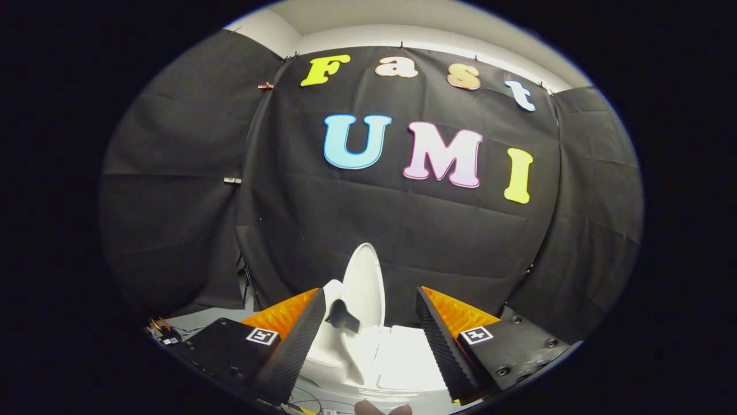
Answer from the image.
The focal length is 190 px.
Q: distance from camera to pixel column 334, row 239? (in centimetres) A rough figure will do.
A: Looks like 91 cm.
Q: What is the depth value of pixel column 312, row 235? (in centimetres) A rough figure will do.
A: I'd estimate 92 cm.
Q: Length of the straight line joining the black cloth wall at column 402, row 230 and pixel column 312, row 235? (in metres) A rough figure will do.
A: That's roughly 0.45 m.
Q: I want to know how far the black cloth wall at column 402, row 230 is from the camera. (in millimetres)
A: Somewhere near 846 mm.
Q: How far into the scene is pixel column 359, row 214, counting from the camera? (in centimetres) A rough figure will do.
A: Roughly 87 cm.
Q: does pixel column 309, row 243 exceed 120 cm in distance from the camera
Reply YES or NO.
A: NO
